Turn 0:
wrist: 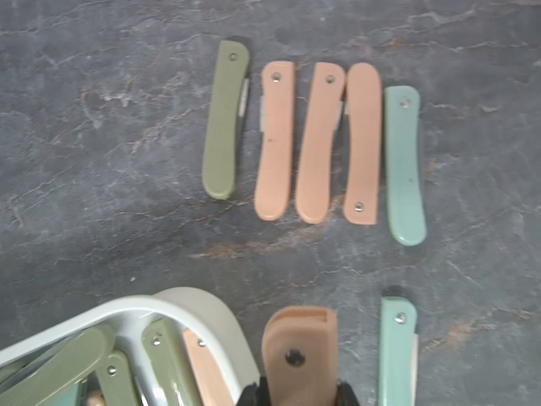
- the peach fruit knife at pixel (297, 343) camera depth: 8.7 cm
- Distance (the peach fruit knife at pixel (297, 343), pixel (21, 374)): 21.7 cm
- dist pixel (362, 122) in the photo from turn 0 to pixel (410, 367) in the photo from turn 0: 15.1 cm
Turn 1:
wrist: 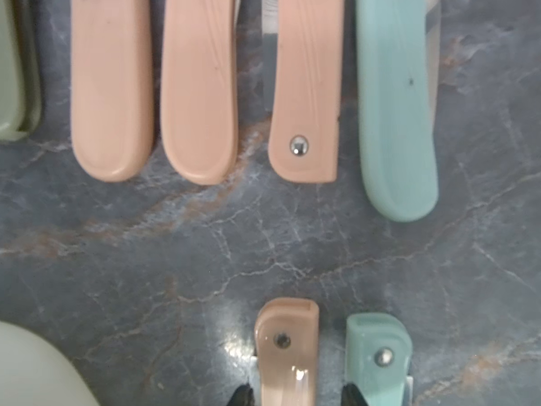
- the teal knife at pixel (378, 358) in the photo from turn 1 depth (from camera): 10.1 cm
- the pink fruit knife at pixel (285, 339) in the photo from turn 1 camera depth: 10.5 cm
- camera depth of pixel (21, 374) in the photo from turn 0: 21.1 cm
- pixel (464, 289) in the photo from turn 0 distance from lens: 19.2 cm
